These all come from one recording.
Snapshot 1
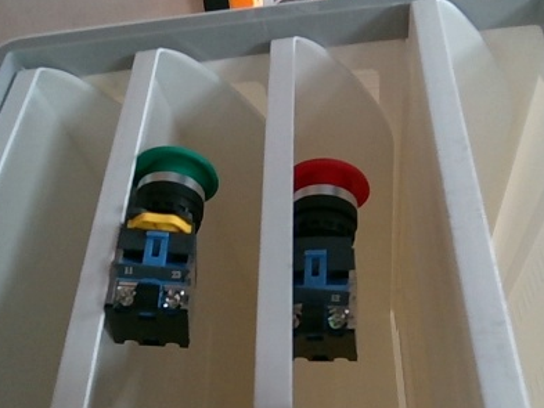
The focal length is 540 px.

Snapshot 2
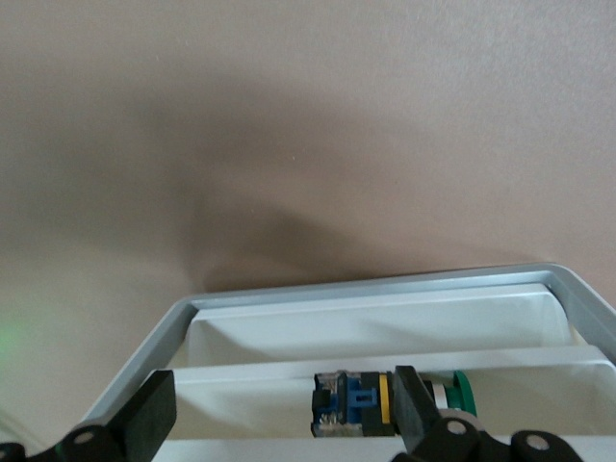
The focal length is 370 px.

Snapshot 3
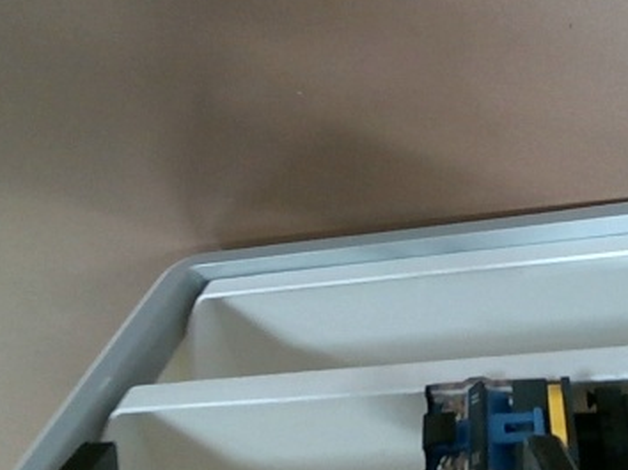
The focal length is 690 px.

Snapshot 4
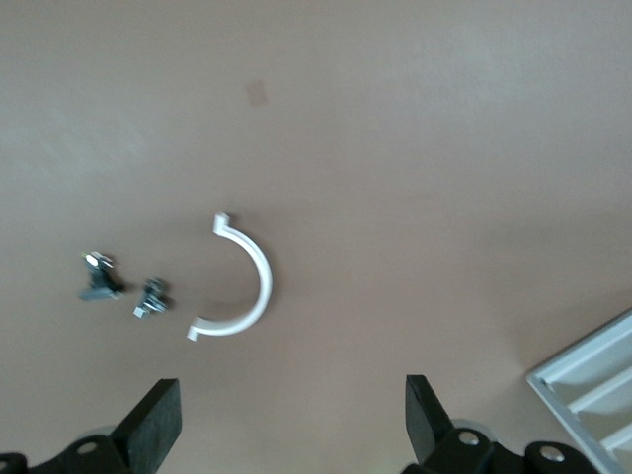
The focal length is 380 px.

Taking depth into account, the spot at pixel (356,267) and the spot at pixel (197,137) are 278 mm apart.
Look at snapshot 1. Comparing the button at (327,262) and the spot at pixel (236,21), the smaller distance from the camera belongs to the button at (327,262).
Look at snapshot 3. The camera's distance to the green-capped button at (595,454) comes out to 164 mm.
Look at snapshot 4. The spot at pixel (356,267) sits 540 mm from the camera.
